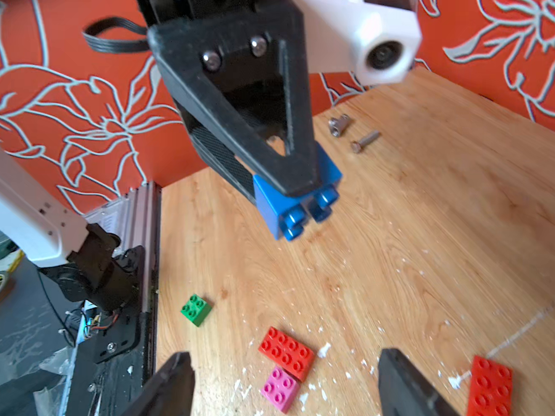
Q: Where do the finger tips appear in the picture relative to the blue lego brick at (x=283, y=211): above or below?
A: Below.
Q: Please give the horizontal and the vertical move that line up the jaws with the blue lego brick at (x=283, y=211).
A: Left: 0.2 cm, then up: 3.2 cm.
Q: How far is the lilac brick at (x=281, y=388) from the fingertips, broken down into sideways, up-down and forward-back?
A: Left: 0.6 cm, then down: 23.1 cm, then forward: 13.8 cm.
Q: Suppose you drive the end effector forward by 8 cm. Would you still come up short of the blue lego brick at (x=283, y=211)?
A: No.
